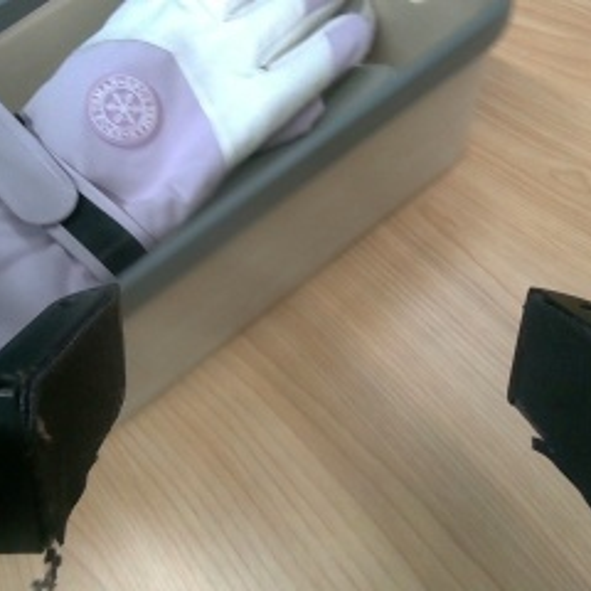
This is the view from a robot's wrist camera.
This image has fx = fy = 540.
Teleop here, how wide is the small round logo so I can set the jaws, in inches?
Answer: 1.1
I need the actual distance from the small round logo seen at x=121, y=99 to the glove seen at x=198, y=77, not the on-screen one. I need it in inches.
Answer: 1.3
